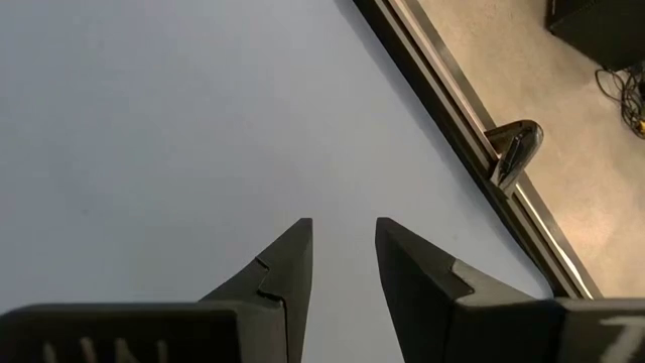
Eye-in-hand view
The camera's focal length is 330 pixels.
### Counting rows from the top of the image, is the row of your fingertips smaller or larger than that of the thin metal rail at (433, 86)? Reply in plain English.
The row number is larger for the fingertips.

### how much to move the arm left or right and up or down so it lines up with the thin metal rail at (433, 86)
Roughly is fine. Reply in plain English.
Getting the TCP in line with the thin metal rail at (433, 86) takes 8 centimeters right and 3 centimeters up.

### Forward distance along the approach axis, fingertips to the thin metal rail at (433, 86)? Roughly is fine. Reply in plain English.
The along-axis distance from the fingertips to the thin metal rail at (433, 86) works out to 19 centimeters.

